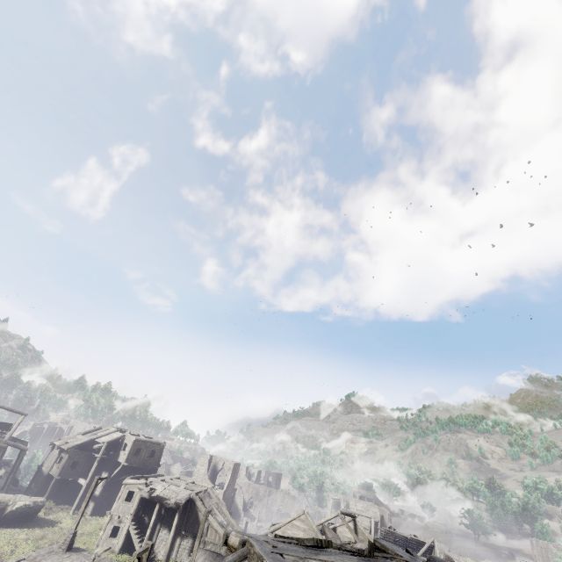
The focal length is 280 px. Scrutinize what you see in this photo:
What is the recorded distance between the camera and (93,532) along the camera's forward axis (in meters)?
29.8

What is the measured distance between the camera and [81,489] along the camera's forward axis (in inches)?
1470

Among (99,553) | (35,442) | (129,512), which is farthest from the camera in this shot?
(35,442)

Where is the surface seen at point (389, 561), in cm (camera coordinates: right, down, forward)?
(268, 693, 694)

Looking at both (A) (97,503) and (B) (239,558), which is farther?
(A) (97,503)

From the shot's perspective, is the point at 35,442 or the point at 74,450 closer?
the point at 74,450

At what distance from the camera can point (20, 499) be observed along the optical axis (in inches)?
1089

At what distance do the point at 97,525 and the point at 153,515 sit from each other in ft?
28.2

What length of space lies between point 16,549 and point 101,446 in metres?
13.4

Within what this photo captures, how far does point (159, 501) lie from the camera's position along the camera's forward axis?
1110 inches

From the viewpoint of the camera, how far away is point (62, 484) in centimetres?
3809

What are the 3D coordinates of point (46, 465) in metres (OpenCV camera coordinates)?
(-30.28, 23.83, 36.22)

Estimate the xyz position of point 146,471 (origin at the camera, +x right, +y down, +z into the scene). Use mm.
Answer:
(-18393, 25942, 38344)

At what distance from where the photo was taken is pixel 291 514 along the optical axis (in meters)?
74.2

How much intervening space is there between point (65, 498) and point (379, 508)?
2222 inches

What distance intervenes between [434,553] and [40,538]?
173 feet

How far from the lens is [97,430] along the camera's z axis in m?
41.0

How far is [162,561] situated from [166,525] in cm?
326

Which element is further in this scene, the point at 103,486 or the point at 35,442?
the point at 35,442

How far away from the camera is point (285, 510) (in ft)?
245

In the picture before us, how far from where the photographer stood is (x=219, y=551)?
27641 millimetres

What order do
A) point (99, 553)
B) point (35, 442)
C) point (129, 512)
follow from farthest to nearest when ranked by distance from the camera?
point (35, 442)
point (129, 512)
point (99, 553)

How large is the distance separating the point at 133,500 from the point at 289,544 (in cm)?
3151
